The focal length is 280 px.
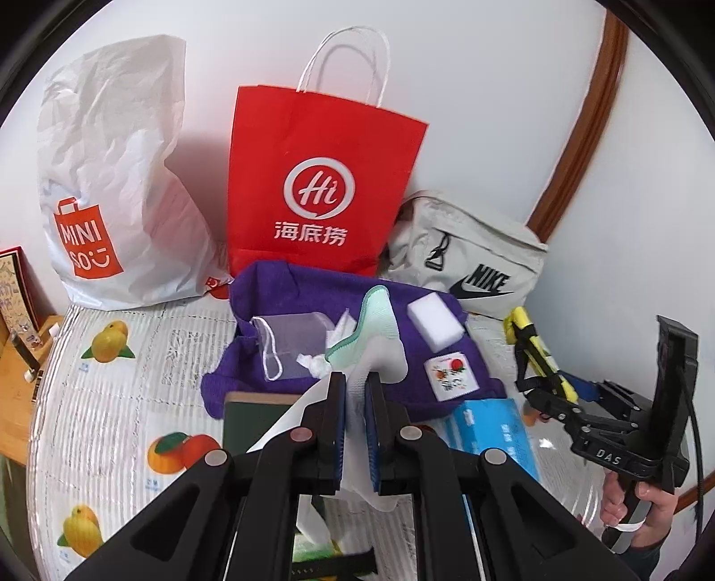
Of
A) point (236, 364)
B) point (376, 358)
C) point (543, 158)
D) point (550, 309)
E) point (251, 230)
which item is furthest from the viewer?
point (550, 309)

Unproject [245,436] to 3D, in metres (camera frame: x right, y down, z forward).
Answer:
(-0.085, 0.100, 0.188)

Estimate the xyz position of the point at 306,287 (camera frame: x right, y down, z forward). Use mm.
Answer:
(-67, -34, 396)

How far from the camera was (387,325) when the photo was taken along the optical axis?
5.81 inches

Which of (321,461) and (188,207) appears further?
(188,207)

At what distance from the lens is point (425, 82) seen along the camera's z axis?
0.325 metres

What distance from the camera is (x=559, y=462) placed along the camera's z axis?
29.9 centimetres

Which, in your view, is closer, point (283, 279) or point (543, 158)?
point (283, 279)

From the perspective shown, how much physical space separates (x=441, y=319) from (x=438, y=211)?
0.176m

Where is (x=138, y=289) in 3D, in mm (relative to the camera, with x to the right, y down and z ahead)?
(-254, -24, 253)

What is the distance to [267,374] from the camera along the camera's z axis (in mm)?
283

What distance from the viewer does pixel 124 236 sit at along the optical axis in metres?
0.192

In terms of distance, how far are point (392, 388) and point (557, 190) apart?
653 mm

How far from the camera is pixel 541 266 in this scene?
48.4cm

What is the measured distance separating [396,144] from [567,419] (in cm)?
33.3

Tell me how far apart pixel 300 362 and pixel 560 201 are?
72.8 centimetres

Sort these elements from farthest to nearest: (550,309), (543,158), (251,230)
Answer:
(550,309), (543,158), (251,230)

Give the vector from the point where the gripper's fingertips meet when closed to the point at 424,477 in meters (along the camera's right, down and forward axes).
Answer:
(0.018, 0.007, -0.072)

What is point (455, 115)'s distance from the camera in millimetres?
381

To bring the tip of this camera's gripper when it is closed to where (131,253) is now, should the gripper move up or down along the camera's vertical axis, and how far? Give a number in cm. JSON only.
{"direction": "up", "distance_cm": 9.3}

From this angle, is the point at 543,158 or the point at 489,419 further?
the point at 543,158

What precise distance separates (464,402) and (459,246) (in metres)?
0.254

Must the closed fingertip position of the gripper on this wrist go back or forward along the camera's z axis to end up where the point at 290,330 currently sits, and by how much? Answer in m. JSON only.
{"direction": "forward", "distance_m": 0.183}

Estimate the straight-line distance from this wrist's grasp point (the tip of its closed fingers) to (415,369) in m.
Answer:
0.250

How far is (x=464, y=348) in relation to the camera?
382mm

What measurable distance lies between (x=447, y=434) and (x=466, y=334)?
165 mm

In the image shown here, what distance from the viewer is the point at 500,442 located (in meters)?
0.247
